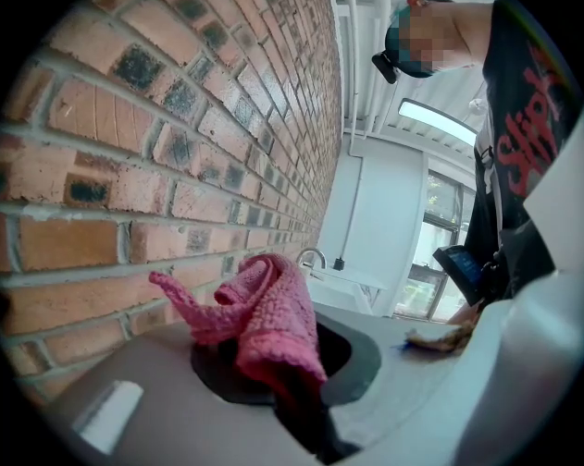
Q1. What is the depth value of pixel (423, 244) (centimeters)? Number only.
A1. 174.1

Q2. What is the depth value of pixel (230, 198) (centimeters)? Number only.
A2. 25.2

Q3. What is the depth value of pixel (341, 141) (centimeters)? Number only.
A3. 168.4

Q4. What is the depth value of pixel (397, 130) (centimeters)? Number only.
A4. 147.4

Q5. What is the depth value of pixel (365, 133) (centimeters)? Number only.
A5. 153.5

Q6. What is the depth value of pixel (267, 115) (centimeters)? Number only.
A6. 26.0

